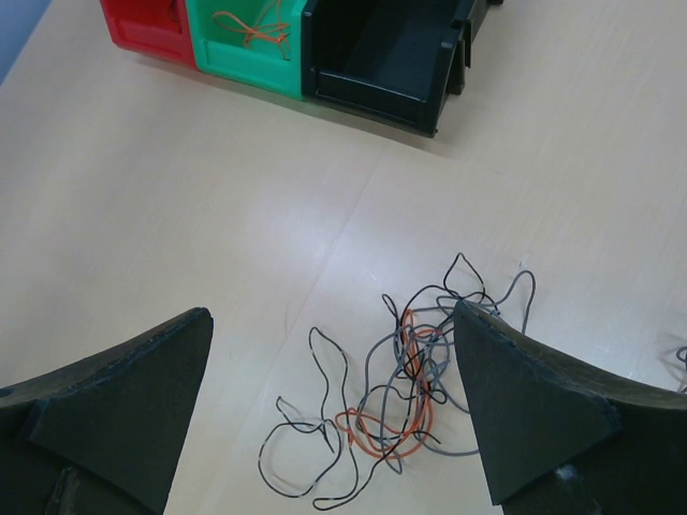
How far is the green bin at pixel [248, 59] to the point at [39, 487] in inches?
Around 14.5 inches.
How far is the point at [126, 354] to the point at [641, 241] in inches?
Around 12.8 inches.
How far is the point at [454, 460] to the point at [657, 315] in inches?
Around 6.6 inches.
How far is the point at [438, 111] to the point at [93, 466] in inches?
Around 11.7 inches.
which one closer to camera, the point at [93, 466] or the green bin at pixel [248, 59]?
The point at [93, 466].
